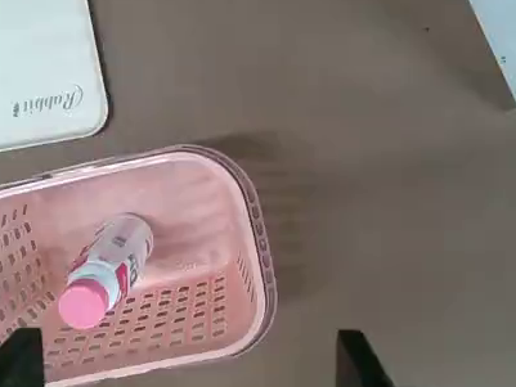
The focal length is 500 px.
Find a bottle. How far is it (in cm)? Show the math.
Position in the image: (107, 268)
Opposite edges: (79, 254), (129, 289)
Apparent size = √((129 - 79)² + (289 - 254)²) = 61 px
Actual size ≈ 5.7 cm
Distance from the camera = focal length × actual size / apparent size = 500 × 5.7 / 61 = 46.7 cm
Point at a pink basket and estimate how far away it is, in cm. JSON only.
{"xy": [4, 244], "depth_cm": 53.5}
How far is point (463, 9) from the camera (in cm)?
56.6
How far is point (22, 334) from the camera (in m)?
0.13
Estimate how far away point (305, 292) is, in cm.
62.1
